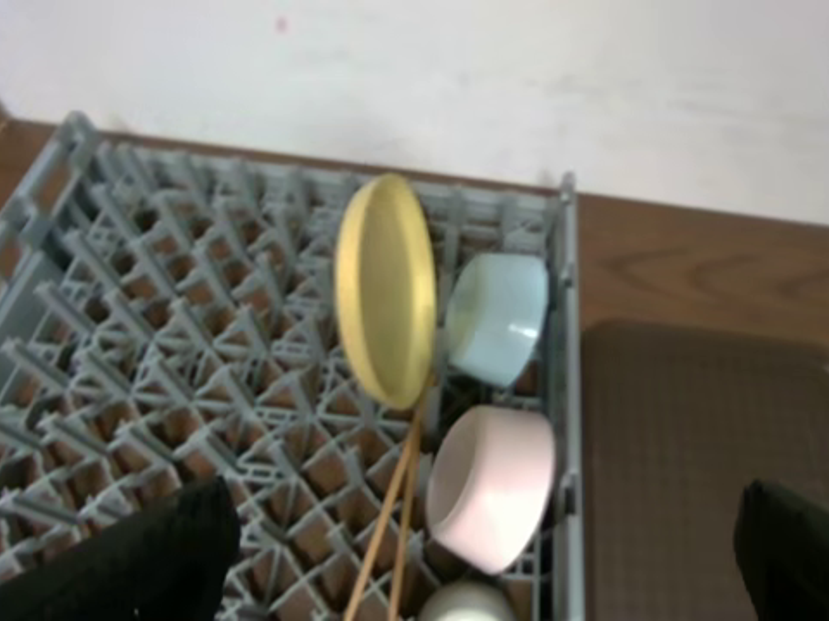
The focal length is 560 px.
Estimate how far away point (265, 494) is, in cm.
45.4
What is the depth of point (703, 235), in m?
0.665
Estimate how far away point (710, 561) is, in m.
0.471
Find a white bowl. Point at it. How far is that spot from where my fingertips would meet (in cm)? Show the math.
Where the fingertips would meet: pixel (474, 510), depth ≈ 9.5 cm
White bowl: pixel (493, 483), depth ≈ 36.3 cm
Forward = object depth − fingertip depth = 36.3 − 9.5 = 26.8 cm
Right of the fingertips ≈ 0.9 cm
Down from the fingertips ≈ 7.8 cm
Straight-line distance = √(forward² + right² + down²) = √(26.8² + 0.9² + 7.8²) = 27.9 cm
